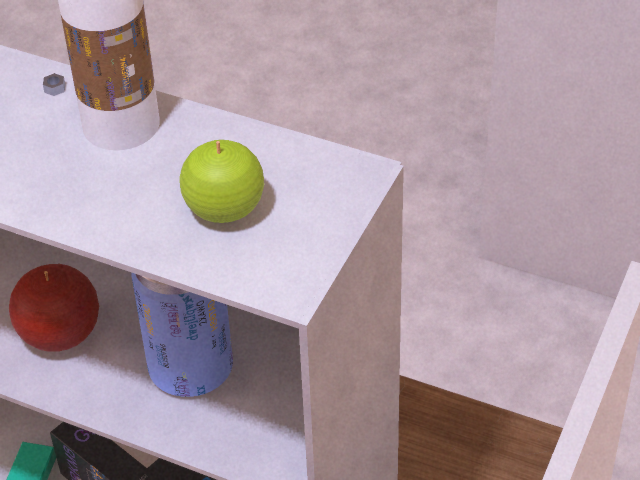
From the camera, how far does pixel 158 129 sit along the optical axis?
3.789 ft

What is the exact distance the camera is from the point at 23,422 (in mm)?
1532

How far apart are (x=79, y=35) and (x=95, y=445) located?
19.58 inches

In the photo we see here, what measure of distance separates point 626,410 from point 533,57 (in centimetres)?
64.4

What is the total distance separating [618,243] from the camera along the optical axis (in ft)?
8.83

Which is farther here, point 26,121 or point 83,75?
point 26,121

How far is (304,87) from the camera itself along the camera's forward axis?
3237 millimetres

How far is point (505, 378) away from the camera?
2.67 meters

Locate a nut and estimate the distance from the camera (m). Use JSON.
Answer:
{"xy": [54, 84], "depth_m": 1.195}

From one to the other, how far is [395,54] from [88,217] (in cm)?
227.5

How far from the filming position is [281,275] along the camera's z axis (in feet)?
3.43

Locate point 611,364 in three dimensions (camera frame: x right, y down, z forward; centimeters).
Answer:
(24.4, 10.4, 124.9)

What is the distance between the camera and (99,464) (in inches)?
55.41

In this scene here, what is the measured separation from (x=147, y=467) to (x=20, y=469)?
149mm

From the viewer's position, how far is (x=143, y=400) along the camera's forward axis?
1.26 meters

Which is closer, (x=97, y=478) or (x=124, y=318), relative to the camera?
(x=124, y=318)

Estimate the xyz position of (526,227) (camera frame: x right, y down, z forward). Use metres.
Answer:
(0.382, -0.023, 2.762)

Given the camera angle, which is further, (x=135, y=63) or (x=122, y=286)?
(x=122, y=286)
